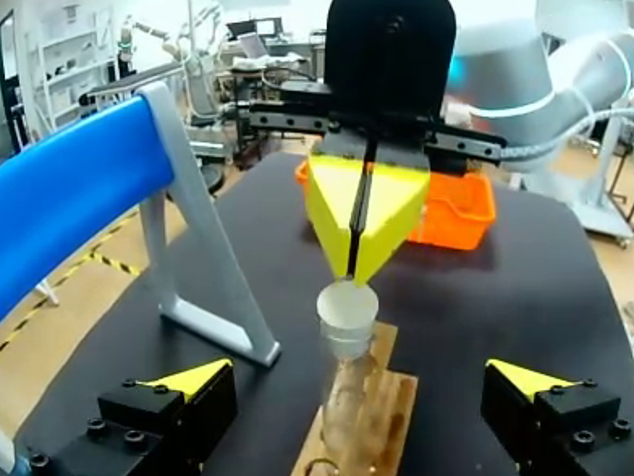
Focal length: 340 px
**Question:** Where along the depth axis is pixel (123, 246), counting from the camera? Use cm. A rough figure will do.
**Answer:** I'd estimate 182 cm.

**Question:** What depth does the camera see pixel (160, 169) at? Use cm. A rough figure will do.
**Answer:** Maybe 23 cm.

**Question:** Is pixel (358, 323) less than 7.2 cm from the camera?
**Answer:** No

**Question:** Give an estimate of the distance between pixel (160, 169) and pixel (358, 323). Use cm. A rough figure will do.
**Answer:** Estimated: 18 cm.

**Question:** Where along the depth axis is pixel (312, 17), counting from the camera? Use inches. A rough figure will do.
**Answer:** 182 in from the camera.

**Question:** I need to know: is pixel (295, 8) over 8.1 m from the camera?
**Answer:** No

